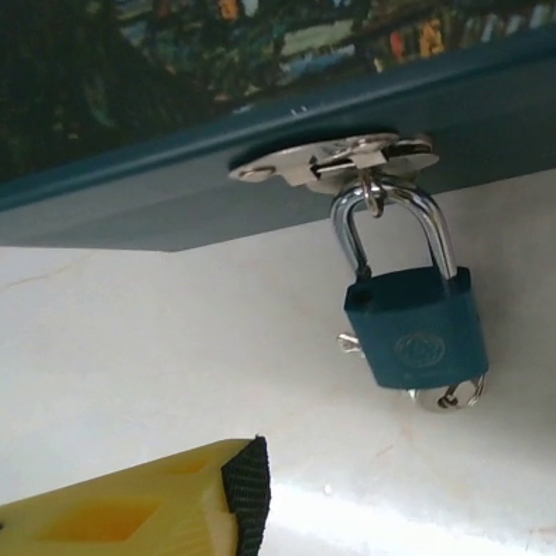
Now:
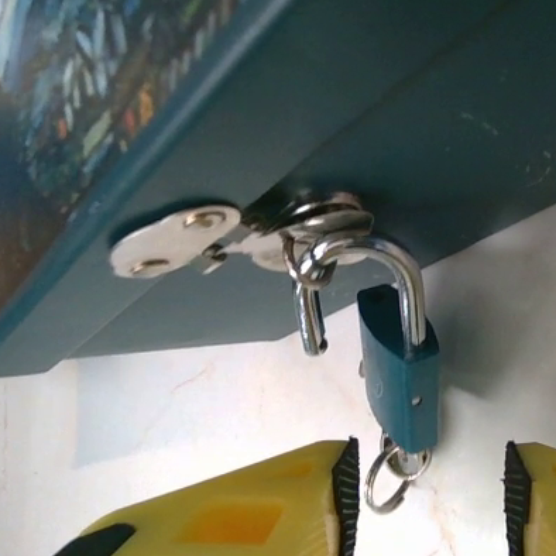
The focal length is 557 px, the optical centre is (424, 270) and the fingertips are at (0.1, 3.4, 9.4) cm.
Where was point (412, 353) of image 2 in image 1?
[448, 289]
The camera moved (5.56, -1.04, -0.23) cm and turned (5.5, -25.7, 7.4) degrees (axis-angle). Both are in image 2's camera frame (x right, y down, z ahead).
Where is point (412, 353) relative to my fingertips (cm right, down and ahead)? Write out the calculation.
Same point in image 1: (448, 289)
Lens distortion: small
Without the rotation = (448, 289) rotated by (-5.5, 25.7, -7.4) degrees = (730, 328)
Parallax in x = 730 − 412 = 318 px
Pixels from centre = 730 − 424 = 306 px
Depth = (focal length × move right − pixels from centre × move ahead) ÷ parallax = (557 × 5.56 − 306 × (-0.23)) ÷ 318 = (3096.92 − (-70.38)) ÷ 318 = 3167.3 ÷ 318 = 10.0 cm
Right of the camera = (x − centre x) × depth ÷ focal length = (412 − 424) × 10.0 ÷ 557 = -0.2 cm
Down from the camera = (y − centre y) × depth ÷ focal length = (353 − 270) × 10.0 ÷ 557 = 1.5 cm
From the fingertips = (right, down, depth) − fingertips = (-0.2, 1.5, 10.0) − (0.1, 3.4, 9.4) = (-0.3, -1.9, 0.6) cm
Would closing now pinch that exact spot? maybe
